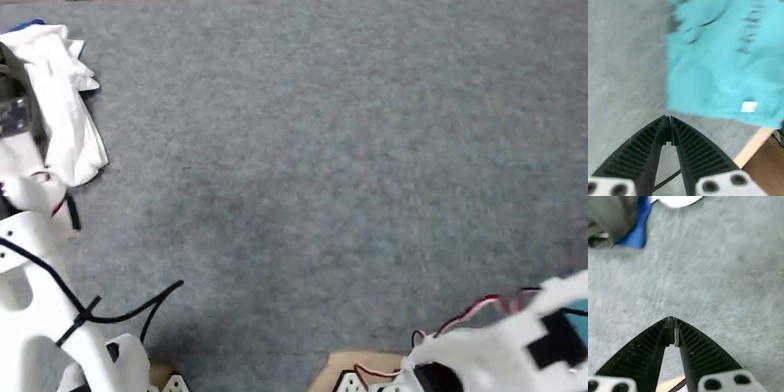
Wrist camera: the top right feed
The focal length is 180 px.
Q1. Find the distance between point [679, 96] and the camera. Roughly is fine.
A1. around 230 mm

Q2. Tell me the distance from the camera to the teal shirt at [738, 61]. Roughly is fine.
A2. around 213 mm

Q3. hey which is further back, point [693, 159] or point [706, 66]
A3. point [706, 66]

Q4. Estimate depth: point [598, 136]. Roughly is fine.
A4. around 262 mm

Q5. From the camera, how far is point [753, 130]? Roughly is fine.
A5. around 254 mm

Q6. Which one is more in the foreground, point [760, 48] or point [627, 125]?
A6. point [760, 48]

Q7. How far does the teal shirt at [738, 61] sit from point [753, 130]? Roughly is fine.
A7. around 100 mm

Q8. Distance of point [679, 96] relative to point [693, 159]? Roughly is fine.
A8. around 142 mm

